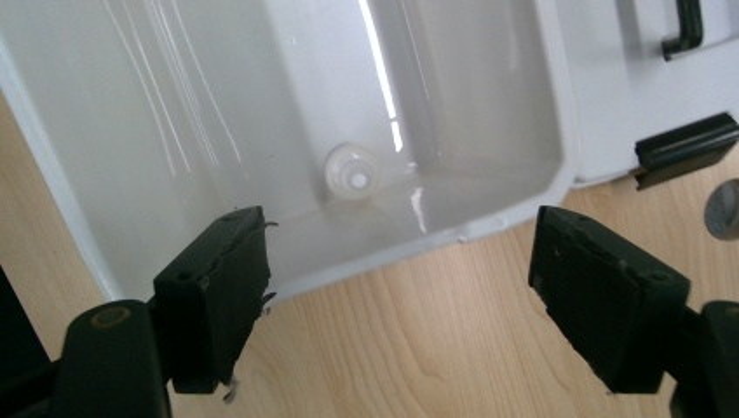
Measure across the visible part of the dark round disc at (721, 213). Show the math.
Physical size ≈ 4.4 cm
Edge pixels: (721, 183), (721, 239)
Size in pixels = 239 − 183 = 56 px
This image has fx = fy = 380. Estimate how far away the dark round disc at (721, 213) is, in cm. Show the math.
Distance = focal length × physical size ÷ size in pixels = 380 × 4.4 ÷ 56 = 29.9 cm
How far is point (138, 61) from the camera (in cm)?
23.0
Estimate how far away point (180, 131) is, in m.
0.239
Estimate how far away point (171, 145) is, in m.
0.238
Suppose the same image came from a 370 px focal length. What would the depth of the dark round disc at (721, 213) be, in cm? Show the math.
Distance = focal length × physical size ÷ size in pixels = 370 × 4.4 ÷ 56 = 29.1 cm
